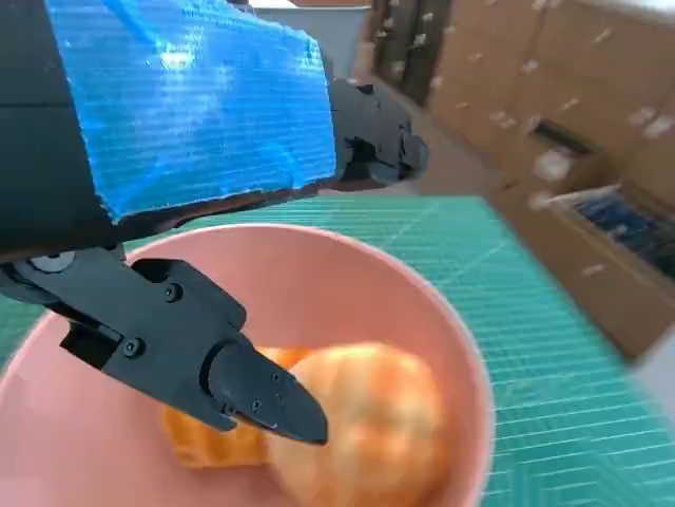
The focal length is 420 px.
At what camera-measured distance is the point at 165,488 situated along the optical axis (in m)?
0.198

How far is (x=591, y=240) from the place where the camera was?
48.23 inches

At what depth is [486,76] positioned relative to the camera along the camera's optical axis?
1836mm

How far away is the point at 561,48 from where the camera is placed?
149.8 centimetres

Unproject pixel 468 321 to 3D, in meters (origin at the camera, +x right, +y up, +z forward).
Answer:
(0.110, -0.054, 0.343)

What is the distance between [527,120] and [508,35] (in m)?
0.369

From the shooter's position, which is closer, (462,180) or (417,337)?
(417,337)

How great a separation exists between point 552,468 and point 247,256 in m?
0.227

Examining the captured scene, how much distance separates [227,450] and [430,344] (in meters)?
0.114

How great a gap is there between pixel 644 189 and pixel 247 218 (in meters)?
1.418

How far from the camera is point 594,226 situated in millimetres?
1255

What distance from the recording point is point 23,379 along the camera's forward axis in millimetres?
153

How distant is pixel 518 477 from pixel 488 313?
0.139 metres

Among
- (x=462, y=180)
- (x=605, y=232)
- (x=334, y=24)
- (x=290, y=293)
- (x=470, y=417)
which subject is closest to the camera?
(x=470, y=417)

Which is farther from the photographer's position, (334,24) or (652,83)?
(652,83)

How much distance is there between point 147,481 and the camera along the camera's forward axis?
19.3cm

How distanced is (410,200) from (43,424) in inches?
15.85

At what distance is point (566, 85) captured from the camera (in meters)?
1.498

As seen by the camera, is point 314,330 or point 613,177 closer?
point 314,330

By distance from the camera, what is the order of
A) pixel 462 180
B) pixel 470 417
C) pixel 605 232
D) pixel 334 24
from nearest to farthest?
pixel 470 417 → pixel 334 24 → pixel 605 232 → pixel 462 180

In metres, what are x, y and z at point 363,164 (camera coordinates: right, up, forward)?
(0.007, 0.025, 0.113)

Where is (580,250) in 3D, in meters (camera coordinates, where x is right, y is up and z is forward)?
(0.748, 0.016, 1.257)

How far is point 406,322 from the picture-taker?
0.771 feet
